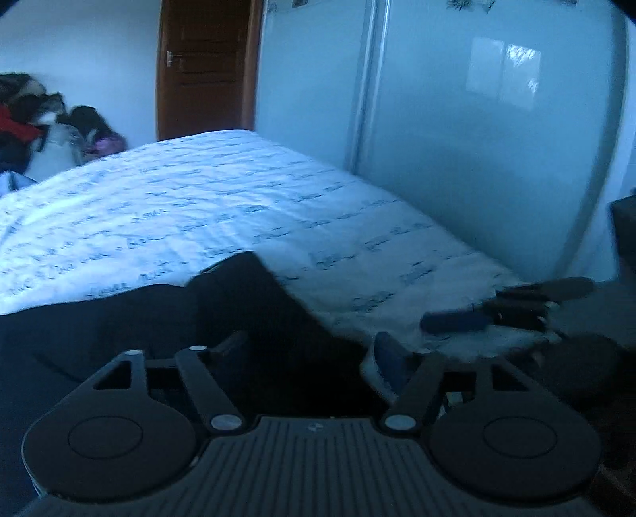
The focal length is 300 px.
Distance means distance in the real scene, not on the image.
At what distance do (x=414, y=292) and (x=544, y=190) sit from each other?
53.5cm

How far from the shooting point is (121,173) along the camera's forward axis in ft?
1.519

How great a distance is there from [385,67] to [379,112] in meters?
0.152

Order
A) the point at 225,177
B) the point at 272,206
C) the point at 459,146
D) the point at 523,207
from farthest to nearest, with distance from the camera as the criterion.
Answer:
the point at 459,146, the point at 523,207, the point at 225,177, the point at 272,206

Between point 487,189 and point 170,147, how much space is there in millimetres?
779

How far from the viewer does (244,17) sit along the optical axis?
1797 mm

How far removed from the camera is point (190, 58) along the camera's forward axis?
5.936ft

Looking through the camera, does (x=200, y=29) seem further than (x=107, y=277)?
Yes

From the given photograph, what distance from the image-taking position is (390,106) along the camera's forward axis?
0.768 meters

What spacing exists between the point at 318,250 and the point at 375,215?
11.0cm

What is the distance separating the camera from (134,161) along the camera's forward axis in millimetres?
517

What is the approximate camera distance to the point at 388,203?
0.395 meters

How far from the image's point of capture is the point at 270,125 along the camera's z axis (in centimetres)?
131.7

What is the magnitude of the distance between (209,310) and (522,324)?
202 millimetres

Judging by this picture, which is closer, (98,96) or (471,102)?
(471,102)

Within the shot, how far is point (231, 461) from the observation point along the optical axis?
0.153 ft

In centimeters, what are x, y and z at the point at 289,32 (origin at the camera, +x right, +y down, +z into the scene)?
(-11.0, -102.6, 99.2)

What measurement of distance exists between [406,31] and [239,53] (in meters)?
2.054

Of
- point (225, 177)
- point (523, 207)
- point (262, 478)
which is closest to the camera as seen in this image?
point (262, 478)

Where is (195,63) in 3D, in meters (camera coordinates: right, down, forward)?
(-0.981, -1.668, 1.864)

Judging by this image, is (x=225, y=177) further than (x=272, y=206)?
Yes

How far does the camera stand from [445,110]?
64.0 centimetres

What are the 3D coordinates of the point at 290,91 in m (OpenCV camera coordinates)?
(-0.105, -0.758, 1.120)
